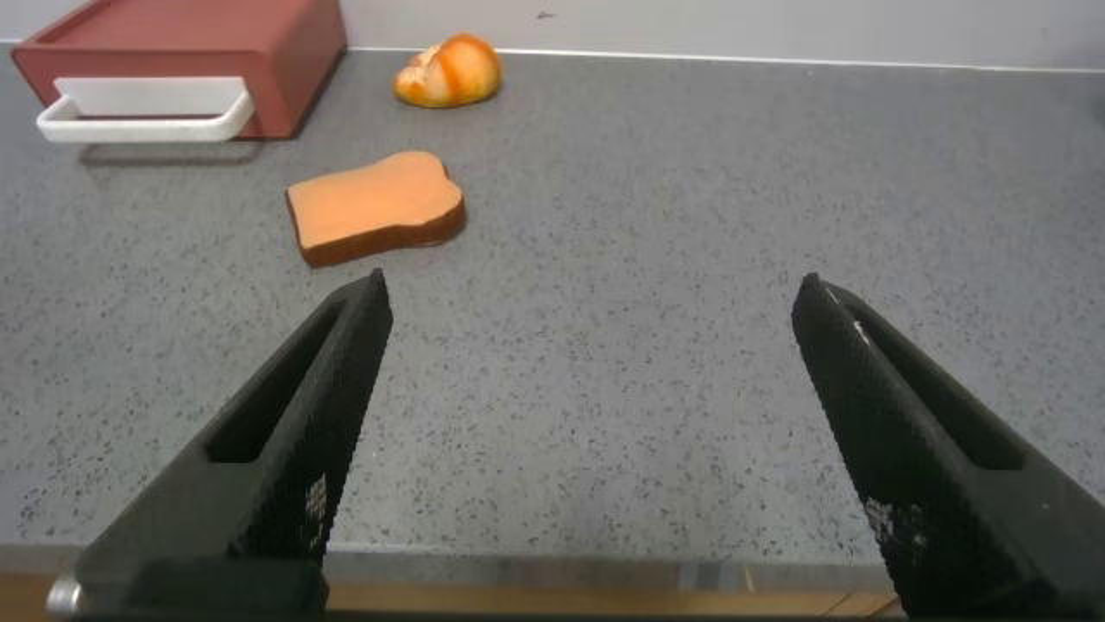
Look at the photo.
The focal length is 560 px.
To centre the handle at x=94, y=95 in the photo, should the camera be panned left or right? Left.
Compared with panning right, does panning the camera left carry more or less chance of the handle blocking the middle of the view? More.
